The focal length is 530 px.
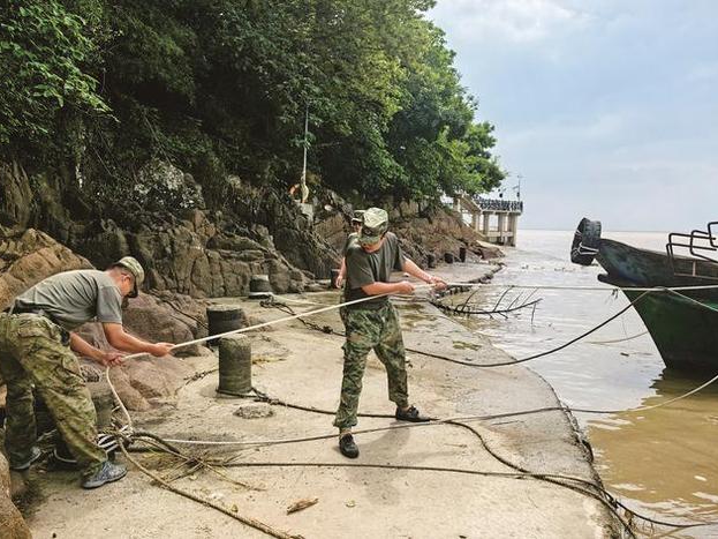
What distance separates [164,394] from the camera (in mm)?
5545

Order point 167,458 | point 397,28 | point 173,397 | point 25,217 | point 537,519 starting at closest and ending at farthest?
point 537,519 < point 167,458 < point 173,397 < point 25,217 < point 397,28

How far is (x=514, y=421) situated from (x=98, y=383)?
3826mm

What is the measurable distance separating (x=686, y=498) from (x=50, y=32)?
914 centimetres

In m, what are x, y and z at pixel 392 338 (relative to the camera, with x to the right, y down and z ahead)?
(0.29, 0.60, 4.60)

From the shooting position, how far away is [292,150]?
21072 millimetres

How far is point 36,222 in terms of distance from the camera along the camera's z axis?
11269 mm

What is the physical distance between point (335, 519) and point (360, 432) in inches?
49.8

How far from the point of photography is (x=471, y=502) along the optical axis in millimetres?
3509

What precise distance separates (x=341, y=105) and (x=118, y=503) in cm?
1766

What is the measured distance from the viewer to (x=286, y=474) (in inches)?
153

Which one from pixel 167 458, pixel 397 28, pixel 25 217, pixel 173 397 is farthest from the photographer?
pixel 397 28

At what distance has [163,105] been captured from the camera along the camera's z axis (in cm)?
1723

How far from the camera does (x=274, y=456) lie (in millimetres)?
4205

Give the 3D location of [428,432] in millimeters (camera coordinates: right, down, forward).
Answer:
(626, 1468, 4747)

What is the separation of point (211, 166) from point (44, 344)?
13.7 metres

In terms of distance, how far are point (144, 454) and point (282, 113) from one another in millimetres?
15813

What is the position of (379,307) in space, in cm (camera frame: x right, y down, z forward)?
(18, 32, 449)

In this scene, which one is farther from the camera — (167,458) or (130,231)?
(130,231)

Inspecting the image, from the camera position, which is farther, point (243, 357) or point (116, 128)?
point (116, 128)

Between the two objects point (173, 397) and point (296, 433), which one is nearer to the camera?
point (296, 433)

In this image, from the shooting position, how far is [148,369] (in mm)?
5824

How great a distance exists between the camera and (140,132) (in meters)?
15.1
